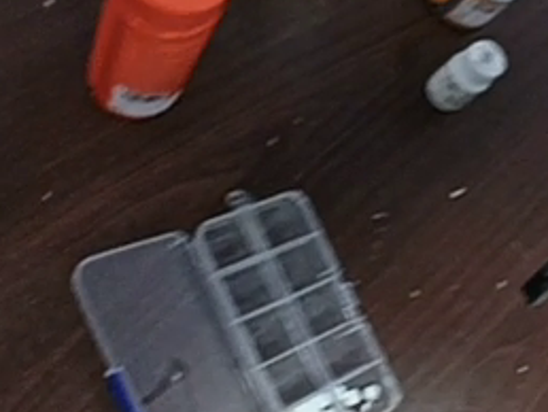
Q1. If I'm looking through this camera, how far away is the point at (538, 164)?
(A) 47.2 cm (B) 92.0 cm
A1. A

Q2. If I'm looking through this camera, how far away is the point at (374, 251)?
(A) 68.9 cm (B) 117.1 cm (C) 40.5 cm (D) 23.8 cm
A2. C

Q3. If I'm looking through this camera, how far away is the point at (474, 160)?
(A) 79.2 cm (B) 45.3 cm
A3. B

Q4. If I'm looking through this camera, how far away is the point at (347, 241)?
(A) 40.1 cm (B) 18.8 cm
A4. A

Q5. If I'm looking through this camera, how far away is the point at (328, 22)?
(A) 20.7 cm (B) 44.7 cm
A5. B

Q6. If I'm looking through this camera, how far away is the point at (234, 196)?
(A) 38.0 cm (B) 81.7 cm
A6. A

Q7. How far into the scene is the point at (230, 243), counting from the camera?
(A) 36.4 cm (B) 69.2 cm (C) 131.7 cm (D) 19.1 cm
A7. A

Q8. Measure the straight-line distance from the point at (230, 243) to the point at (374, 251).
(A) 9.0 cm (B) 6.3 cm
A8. A

